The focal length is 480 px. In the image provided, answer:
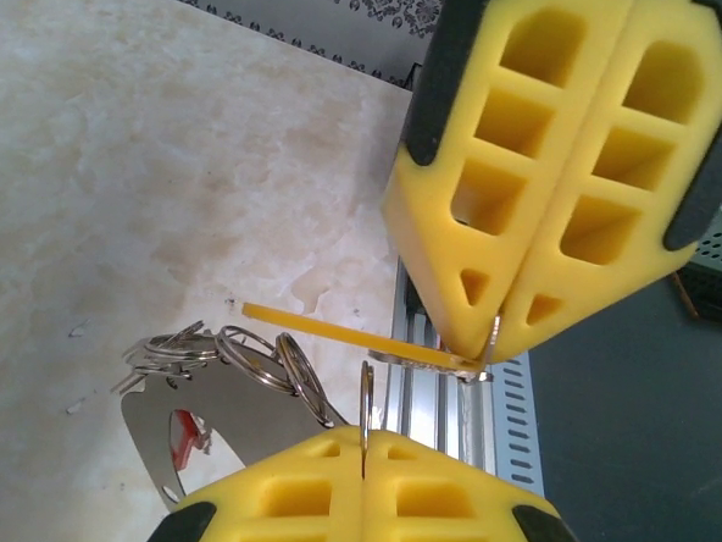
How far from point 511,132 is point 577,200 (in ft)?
0.052

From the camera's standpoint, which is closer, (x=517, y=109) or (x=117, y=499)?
(x=517, y=109)

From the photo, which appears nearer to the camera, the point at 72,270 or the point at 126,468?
the point at 126,468

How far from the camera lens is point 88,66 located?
456mm

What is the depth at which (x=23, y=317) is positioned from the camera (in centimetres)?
30.3

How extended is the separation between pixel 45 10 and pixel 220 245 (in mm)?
333

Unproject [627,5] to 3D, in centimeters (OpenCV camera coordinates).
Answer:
(3.9, -3.9, 7.0)

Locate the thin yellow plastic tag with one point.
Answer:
(332, 331)

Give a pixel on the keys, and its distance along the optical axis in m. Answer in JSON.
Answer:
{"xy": [234, 410], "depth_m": 0.118}

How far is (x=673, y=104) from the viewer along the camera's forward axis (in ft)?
0.252

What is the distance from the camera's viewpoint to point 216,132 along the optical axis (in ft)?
1.513

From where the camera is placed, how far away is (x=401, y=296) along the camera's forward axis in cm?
41.8

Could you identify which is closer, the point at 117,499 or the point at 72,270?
the point at 117,499

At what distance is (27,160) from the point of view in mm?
372

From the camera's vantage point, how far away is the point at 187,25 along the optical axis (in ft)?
1.804

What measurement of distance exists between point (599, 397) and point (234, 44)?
535 mm

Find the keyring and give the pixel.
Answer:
[366,402]

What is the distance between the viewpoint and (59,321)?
30.8 cm

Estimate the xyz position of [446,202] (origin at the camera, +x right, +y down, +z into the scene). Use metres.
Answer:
(0.014, -0.011, 0.078)

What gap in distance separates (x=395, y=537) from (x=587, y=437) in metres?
0.395

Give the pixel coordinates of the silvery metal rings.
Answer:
(257, 360)
